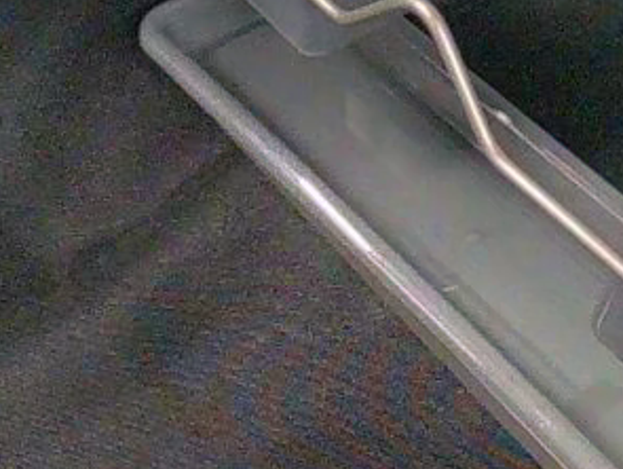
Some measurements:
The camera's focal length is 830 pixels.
> Please tell me the depth of pixel [364, 74] as seen from the camera.
~25.0 centimetres
> Determine the distance from pixel [298, 341] to pixel [123, 123].
~9.3 centimetres
> Compute the depth of pixel [465, 45] in camera coordinates.
~27.4 centimetres
> Pixel [161, 11] closer than 10 centimetres to the lens?
no
> Less than 49 centimetres between the lens and pixel [123, 123]?
yes
> What is the depth value of pixel [77, 62]?
~27.6 centimetres
> Tell me the distance from the viewpoint to pixel [298, 341].
~21.7 centimetres
> Tell me how far into the scene pixel [104, 108] sits, measured from the camera.
~26.5 centimetres
